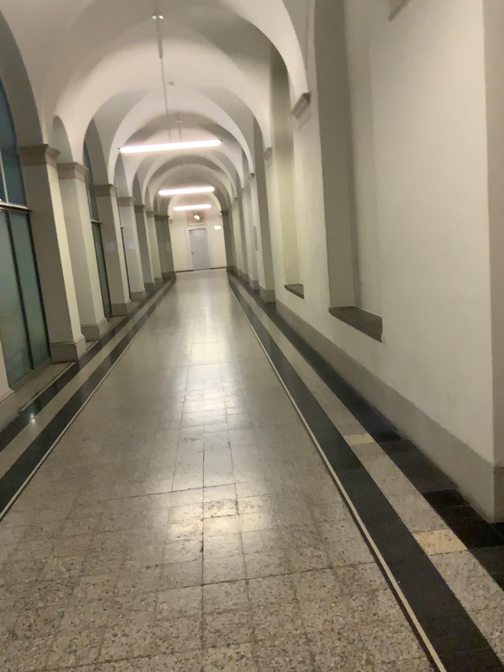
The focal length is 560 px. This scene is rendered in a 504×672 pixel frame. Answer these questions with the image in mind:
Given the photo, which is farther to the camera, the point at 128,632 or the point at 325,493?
the point at 325,493

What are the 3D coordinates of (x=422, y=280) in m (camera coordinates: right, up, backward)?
(1.06, 0.29, -3.42)

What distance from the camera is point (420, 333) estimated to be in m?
3.55

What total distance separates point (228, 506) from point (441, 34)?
278 centimetres

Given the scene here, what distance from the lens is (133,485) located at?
362cm

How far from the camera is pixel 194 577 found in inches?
101

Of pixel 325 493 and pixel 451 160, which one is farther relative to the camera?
pixel 325 493

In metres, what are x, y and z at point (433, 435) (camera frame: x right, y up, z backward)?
(1.17, -0.69, -3.57)

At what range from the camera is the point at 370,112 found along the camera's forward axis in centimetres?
413

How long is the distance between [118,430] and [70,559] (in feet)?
6.31

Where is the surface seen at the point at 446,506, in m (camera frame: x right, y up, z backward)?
(1.05, -0.95, -2.98)

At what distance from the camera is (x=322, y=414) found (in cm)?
469

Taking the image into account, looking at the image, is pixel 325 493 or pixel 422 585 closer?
pixel 422 585

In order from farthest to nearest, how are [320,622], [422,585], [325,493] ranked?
[325,493], [422,585], [320,622]

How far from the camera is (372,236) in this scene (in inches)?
171

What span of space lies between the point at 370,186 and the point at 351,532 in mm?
2643

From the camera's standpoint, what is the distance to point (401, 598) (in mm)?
2289

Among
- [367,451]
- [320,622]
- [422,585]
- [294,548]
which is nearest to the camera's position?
[320,622]

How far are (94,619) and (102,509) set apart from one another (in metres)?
1.02

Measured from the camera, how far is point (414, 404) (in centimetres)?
381

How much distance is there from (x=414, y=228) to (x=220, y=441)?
211cm

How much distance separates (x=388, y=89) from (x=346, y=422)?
96.6 inches

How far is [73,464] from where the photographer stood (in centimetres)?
406
